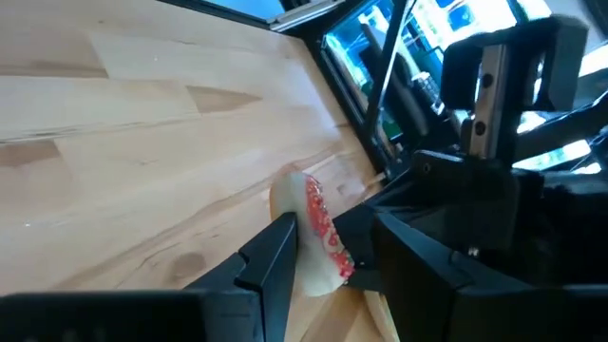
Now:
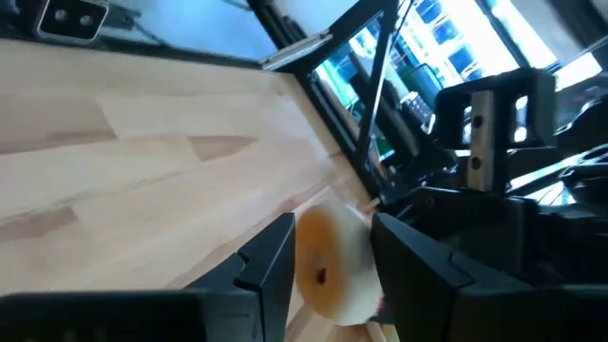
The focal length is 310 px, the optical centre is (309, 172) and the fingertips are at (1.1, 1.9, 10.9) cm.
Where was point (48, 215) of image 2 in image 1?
[27, 146]
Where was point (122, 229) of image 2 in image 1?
[108, 172]
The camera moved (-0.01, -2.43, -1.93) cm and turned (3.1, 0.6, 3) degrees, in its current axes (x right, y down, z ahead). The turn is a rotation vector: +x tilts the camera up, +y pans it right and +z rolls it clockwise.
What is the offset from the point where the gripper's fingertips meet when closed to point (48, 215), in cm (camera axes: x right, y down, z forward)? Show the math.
Match in image 1: (27, 146)
Lens distortion: small
Corrected for the turn = (27, 146) rotated by (-3.1, -0.6, -3) degrees = (21, 178)
Shift in y = 178 - 215 = -37 px
Pixels from centre = 178 - 172 = 6 px
Depth = (focal length * move down - pixels from centre * move ahead) / shift = (310 * (-2.43) - 6 * (-1.93)) / (-37) = (-753.3 - (-11.58)) / (-37) = -741.72 / (-37) = 20.0 cm
Right of the camera ~ -17.1 cm
Down from the camera ~ 2.8 cm
From the fingertips = (right, down, depth) - fingertips = (-17.1, 2.8, 20.0) - (1.1, 1.9, 10.9) = (-18.2, 0.9, 9.1) cm
Would closing now pinch that exact spot? no
